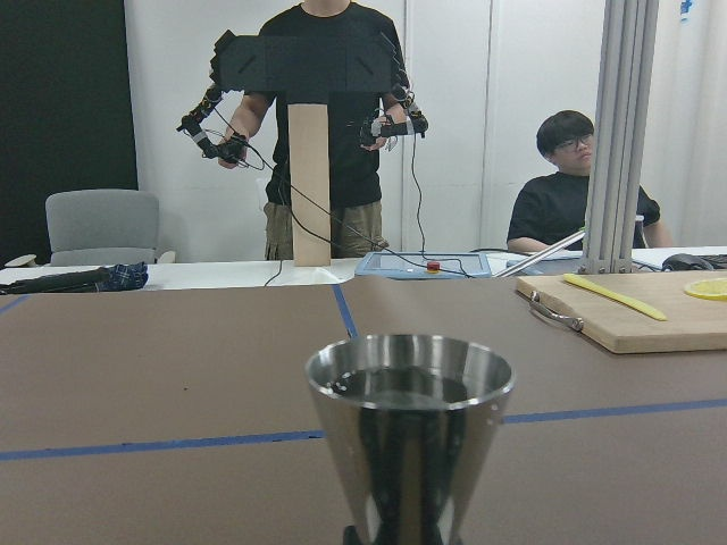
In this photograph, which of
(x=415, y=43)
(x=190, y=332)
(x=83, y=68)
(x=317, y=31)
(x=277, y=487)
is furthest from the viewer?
(x=415, y=43)

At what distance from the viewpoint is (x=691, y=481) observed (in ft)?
0.970

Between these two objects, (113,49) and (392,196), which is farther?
(392,196)

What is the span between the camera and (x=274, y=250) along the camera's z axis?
172.4 centimetres

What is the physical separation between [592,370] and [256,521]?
1.012ft

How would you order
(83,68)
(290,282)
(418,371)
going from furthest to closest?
1. (83,68)
2. (290,282)
3. (418,371)

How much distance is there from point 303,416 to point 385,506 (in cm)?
21.4

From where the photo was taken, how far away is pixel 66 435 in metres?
0.348

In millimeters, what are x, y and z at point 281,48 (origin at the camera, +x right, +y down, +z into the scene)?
(-191, -525, 1218)

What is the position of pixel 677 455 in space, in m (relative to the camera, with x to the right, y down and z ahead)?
(0.191, 0.110, 0.321)

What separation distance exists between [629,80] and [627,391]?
0.481m

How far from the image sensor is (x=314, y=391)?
0.575 ft

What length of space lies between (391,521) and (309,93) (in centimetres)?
121.2

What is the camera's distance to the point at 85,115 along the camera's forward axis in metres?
2.282

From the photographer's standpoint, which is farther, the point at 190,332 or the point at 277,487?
the point at 190,332

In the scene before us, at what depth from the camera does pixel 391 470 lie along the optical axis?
0.525 ft

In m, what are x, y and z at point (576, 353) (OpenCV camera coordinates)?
(0.194, 0.072, 0.483)

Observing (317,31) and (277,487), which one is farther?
(317,31)

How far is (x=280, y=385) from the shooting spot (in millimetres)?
422

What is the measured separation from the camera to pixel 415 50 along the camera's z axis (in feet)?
8.294

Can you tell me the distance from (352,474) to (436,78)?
103.84 inches

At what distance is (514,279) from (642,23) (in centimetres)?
37.5

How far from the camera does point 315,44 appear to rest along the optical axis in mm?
1222
